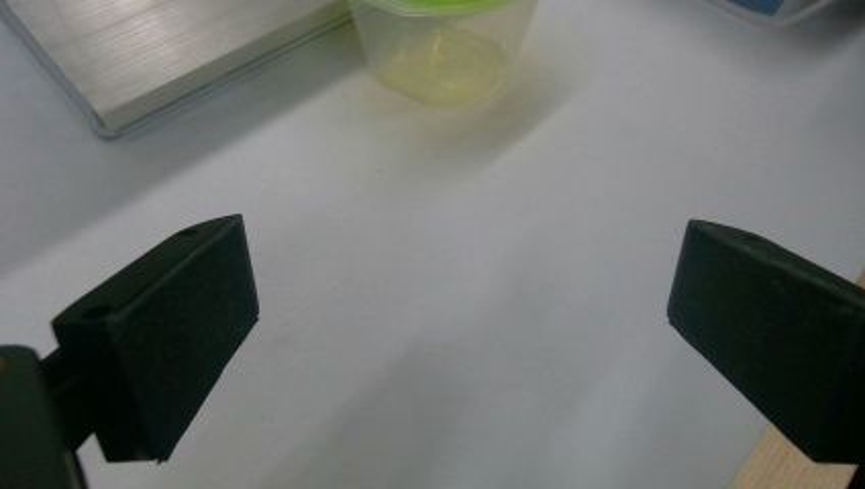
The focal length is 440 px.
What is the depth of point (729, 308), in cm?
7.7
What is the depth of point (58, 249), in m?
0.171
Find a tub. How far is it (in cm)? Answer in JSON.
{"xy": [443, 51], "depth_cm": 20.6}
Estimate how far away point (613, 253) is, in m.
0.174
